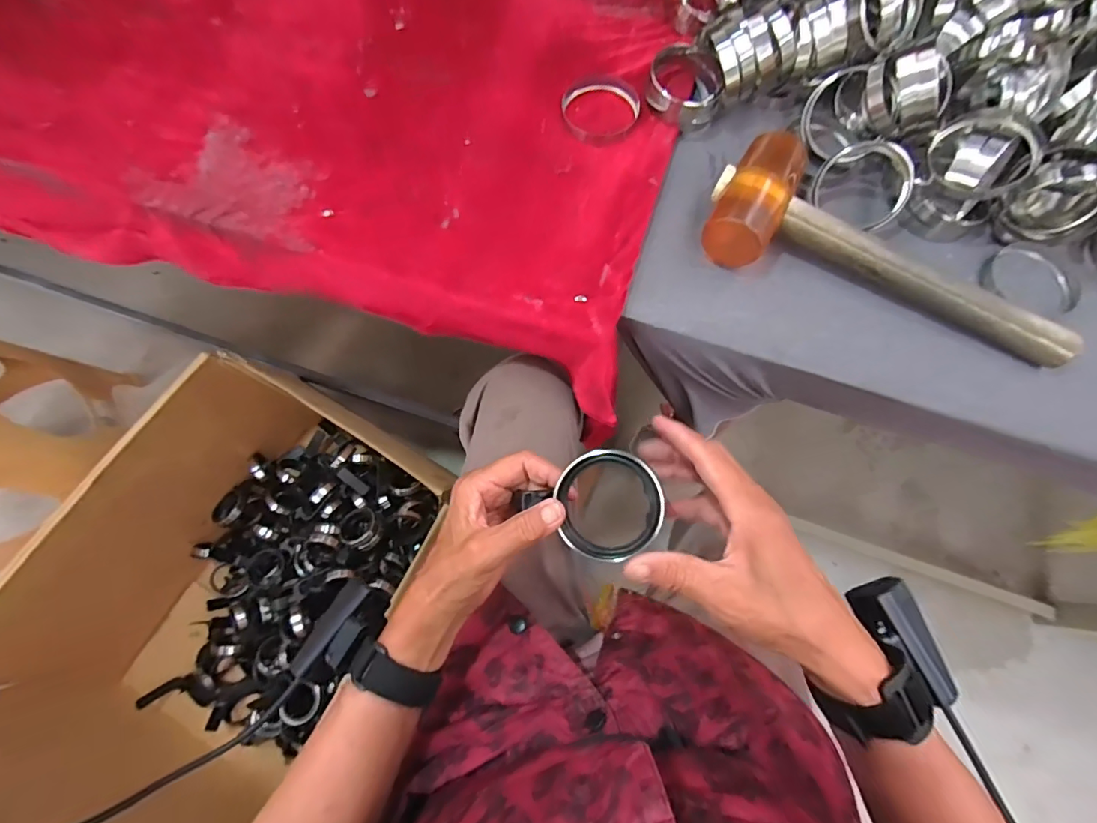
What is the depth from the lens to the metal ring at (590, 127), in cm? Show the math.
Edge pixels: (560, 108), (641, 108)
Real size parallel to the image plane: about 7.7 cm
Size in pixels = 641 - 560 = 81 px
Focal length: about 500 px
Distance from the camera = focal length * real size / size in pixels = 500 * 7.7 / 81 = 47.5 cm
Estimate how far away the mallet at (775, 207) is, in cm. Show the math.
Edge pixels: (705, 221), (1083, 341)
Real size parallel to the image plane: about 32.5 cm
Size in pixels = sqrt((1083 - 705)^2 + (341 - 221)^2) = 397 px
Distance from the camera = focal length * real size / size in pixels = 500 * 32.5 / 397 = 40.9 cm
